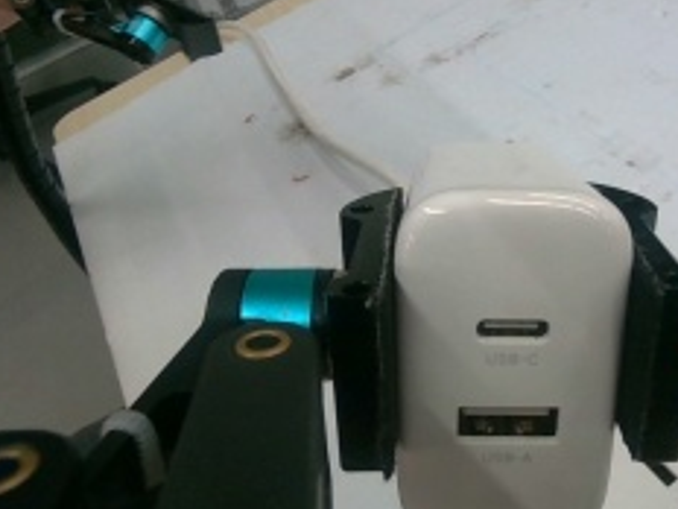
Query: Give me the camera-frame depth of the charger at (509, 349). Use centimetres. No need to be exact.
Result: 9
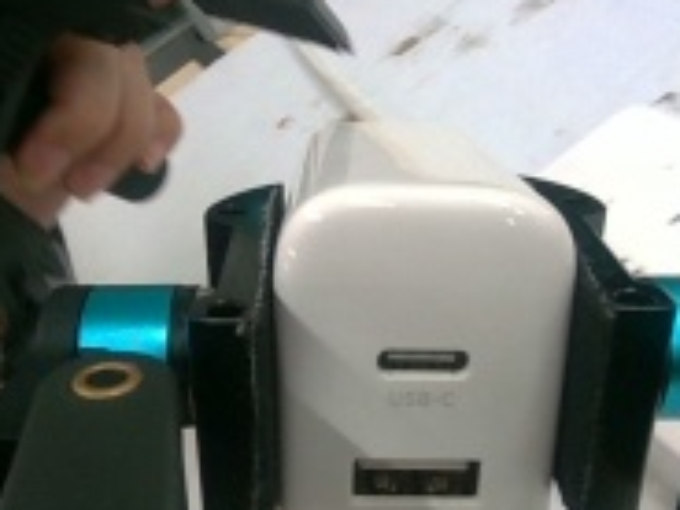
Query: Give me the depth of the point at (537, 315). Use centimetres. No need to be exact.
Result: 9
